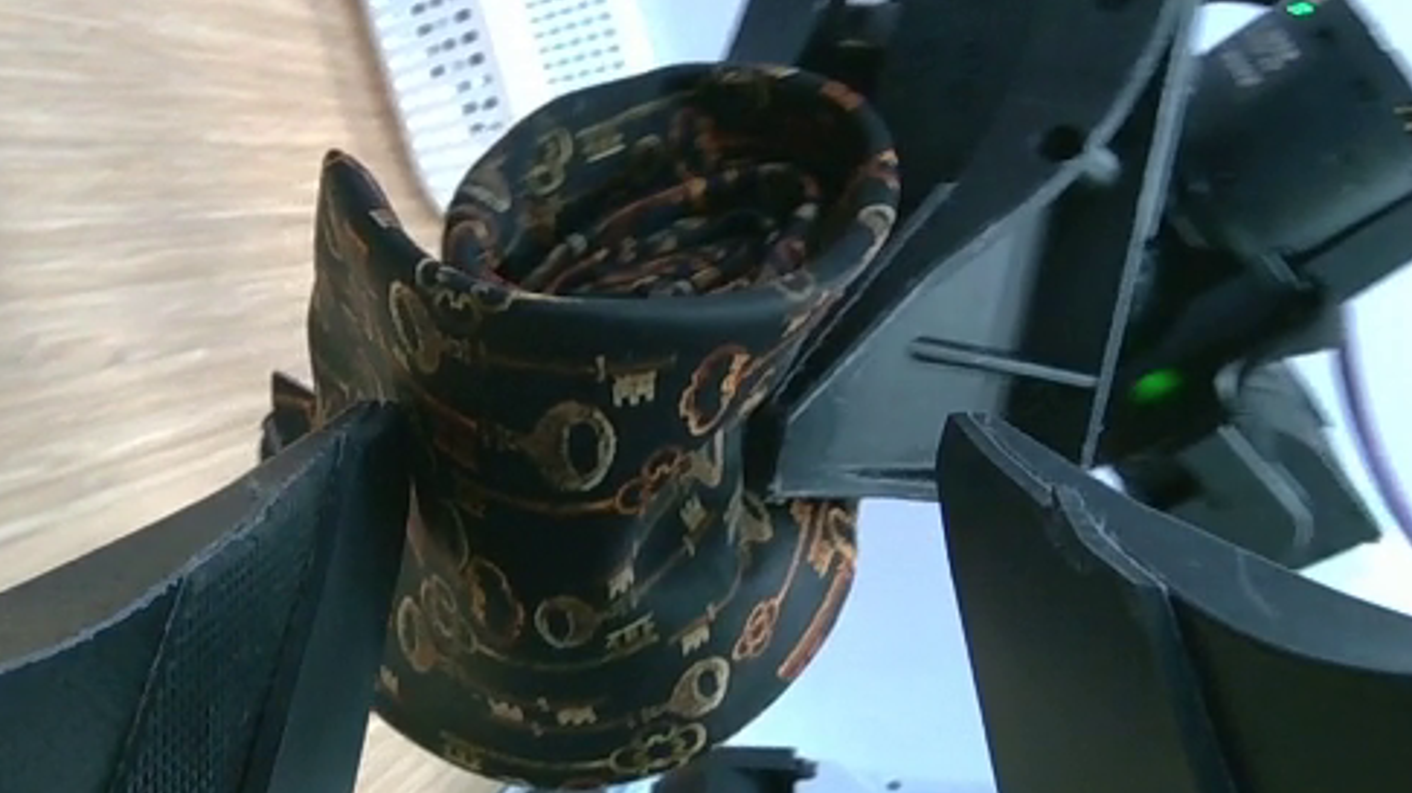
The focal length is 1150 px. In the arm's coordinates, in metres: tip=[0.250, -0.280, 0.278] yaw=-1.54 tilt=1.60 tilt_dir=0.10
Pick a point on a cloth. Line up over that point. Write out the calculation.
Cloth: pixel (608, 599)
Going straight down, the gripper lands at: (671, 439)
Gap right in the image ~ 0.000 m
Gap up in the image ~ -0.021 m
Image right, in the arm's axes = (cos(yaw), sin(yaw)) = (cos(-1.54), sin(-1.54)) = (0.031, -1.000)
Image up, in the arm's axes = (-sin(yaw), cos(yaw)) = (1.000, 0.031)
Move = gap right * image right + gap up * image up = 0.000 * (0.031, -1.000) + (-0.021) * (1.000, 0.031) = (-0.021, -0.001) m
Target = tip + move = (0.250, -0.280) + (-0.021, -0.001) = (0.229, -0.281) m
Distance to move = sqrt((-0.021)**2 + (-0.001)**2) = 0.021 m
Already lined up (within 0.02 m)? 0.021 >= 0.02, so no
